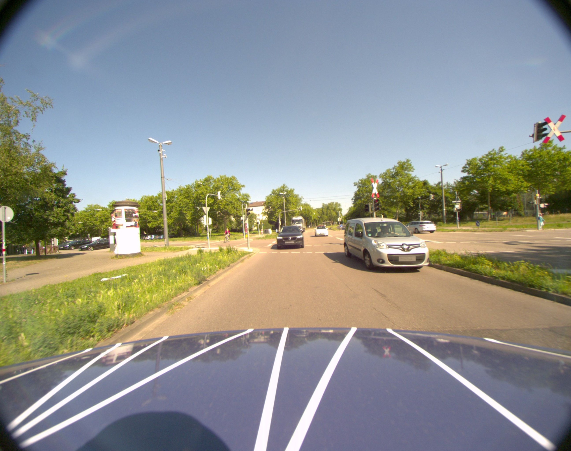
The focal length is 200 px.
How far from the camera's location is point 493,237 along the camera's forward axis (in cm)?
1413

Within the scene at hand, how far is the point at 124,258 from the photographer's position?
47.6 feet

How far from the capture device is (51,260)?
657 inches

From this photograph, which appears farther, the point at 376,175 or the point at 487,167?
the point at 376,175

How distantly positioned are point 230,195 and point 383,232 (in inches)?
1840

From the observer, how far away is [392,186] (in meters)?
45.6

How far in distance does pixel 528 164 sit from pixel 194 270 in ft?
182

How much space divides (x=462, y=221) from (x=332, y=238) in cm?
3499

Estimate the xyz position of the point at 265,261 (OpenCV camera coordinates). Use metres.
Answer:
(-1.01, 1.65, 9.67)

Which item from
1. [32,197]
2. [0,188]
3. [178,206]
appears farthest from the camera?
[178,206]

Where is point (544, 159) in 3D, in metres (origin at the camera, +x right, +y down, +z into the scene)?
(43.17, -11.30, 33.52)

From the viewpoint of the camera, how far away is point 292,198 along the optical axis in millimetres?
60943

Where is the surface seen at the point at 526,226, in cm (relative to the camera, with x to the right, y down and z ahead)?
(2629, -10, 2196)

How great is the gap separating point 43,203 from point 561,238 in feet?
123

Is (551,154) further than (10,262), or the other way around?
(551,154)

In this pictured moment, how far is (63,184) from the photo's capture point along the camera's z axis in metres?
18.0

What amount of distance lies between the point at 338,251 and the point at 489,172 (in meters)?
43.2

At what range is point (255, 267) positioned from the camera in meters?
8.56

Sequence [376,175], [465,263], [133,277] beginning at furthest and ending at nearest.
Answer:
[376,175], [133,277], [465,263]

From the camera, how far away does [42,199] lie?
15656 millimetres

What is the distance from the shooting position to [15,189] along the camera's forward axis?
14.2 metres

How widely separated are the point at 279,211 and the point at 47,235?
45.0 m

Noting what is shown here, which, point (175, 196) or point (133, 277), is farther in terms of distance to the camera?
point (175, 196)
